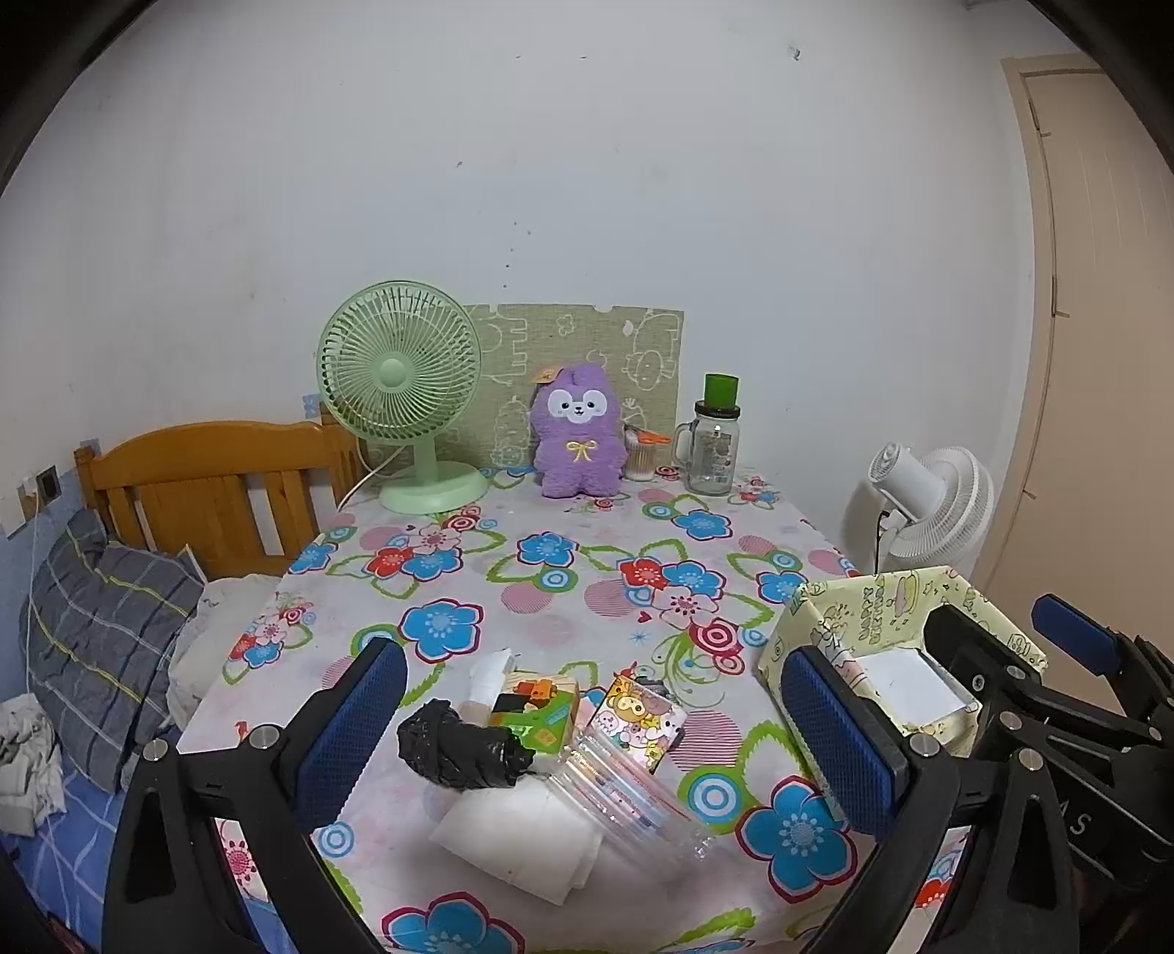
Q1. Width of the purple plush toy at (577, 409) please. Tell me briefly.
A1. It's about 122 mm across.

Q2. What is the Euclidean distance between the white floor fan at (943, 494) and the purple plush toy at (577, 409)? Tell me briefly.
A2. roughly 715 mm

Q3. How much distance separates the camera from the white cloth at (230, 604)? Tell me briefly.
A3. Depth: 505 mm.

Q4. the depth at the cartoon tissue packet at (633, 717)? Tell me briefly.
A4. About 251 mm.

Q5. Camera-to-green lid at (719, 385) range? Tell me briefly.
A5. Depth: 633 mm.

